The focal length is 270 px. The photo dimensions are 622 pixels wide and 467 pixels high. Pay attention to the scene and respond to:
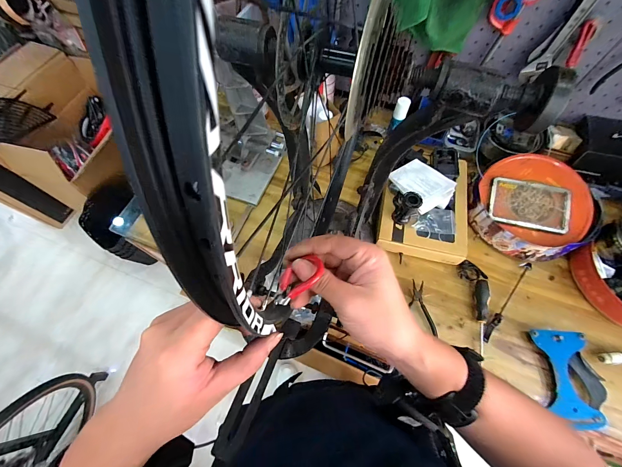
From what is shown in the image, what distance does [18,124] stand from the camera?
1.35 metres

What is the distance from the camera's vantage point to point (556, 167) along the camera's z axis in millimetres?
697

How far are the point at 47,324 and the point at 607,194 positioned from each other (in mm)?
2630

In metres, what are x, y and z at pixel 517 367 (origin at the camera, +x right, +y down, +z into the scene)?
(0.482, 0.312, 0.629)

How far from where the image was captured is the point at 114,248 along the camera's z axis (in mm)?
1325

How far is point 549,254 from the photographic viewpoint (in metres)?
0.70

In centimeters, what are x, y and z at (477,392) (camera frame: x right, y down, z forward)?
(14.8, 14.1, 23.9)

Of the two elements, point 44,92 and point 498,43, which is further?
point 44,92

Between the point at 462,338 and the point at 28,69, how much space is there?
2.20 metres

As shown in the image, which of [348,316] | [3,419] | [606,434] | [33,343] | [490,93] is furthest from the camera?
[33,343]

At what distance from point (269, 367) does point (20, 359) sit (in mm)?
2036

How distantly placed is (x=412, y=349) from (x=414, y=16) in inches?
29.30

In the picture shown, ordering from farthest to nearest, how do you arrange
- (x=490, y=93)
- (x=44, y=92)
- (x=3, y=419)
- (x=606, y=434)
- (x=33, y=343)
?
1. (x=33, y=343)
2. (x=44, y=92)
3. (x=3, y=419)
4. (x=606, y=434)
5. (x=490, y=93)

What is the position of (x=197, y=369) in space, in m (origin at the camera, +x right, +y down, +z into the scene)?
(-0.076, 0.091, 0.182)

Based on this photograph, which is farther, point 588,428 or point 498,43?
point 498,43

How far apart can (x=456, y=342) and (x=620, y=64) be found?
763 mm

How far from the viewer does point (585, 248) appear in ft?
2.18

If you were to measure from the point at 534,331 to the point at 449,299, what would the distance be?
188mm

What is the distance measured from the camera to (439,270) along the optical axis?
718mm

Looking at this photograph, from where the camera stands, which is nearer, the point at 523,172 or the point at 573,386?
the point at 573,386

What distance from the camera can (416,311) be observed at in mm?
681

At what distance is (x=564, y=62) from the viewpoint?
2.072 feet

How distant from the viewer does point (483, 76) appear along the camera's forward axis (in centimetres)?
25.0
